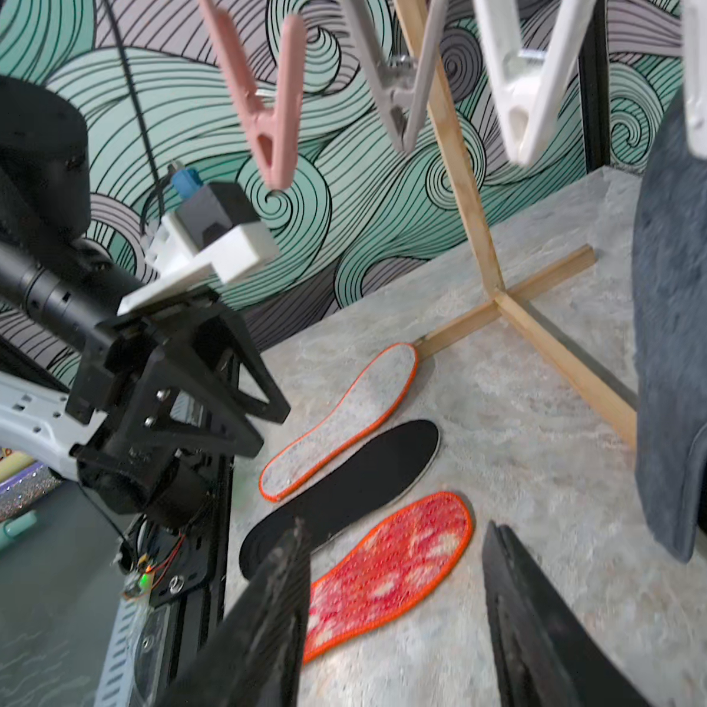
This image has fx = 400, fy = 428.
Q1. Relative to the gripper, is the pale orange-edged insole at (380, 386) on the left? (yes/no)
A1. yes

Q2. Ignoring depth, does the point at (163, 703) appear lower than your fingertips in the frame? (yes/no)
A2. yes

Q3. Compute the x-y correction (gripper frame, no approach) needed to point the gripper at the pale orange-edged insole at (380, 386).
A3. 0.013 meters left / 0.189 meters down

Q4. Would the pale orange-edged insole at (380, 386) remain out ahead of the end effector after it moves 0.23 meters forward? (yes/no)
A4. yes

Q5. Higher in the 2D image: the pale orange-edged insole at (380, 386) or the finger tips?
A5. the pale orange-edged insole at (380, 386)

